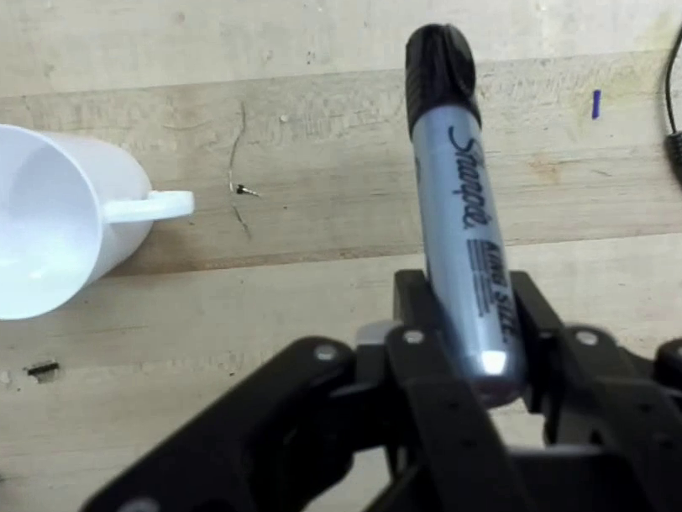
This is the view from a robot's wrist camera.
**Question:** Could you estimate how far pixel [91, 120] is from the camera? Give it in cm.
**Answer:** 30.5 centimeters

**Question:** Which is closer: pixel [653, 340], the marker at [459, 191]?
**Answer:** the marker at [459, 191]

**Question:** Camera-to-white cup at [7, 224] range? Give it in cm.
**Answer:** 29.4 centimeters

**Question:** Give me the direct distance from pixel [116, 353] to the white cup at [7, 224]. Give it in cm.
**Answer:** 8.3 centimeters

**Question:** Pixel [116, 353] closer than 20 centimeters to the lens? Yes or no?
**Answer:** no

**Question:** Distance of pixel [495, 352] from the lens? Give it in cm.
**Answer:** 14.1 centimeters

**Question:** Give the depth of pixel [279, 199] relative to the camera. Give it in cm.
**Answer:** 31.2 centimeters

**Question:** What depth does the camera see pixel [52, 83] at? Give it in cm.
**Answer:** 30.2 centimeters

